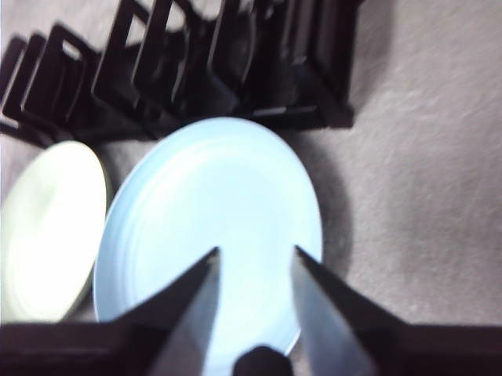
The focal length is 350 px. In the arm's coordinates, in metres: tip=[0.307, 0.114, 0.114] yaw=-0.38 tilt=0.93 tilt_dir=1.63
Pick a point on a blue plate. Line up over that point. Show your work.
Blue plate: pixel (220, 227)
Spot straight below the gripper: (339, 293)
Gap right in the image ≈ -0.090 m
Gap up in the image ≈ 0.056 m
Image right, in the arm's axes = (cos(yaw), sin(yaw)) = (cos(-0.38), sin(-0.38)) = (0.929, -0.371)
Image up, in the arm's axes = (-sin(yaw), cos(yaw)) = (0.371, 0.929)
Move = gap right × image right + gap up × image up = -0.090 × (0.929, -0.371) + 0.056 × (0.371, 0.929) = (-0.063, 0.085) m
Target = tip + move = (0.307, 0.114) + (-0.063, 0.085) = (0.244, 0.199) m
Distance to move = √((-0.063)² + 0.085²) = 0.106 m
Lined up before the move (within 0.02 m)? 0.106 ≥ 0.02, so no
